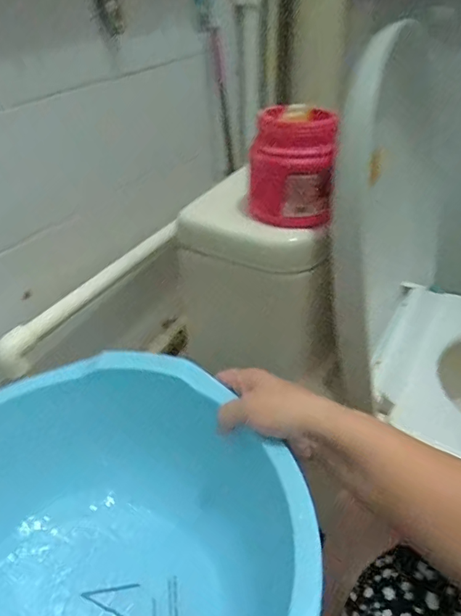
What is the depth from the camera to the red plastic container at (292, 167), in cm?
50.4
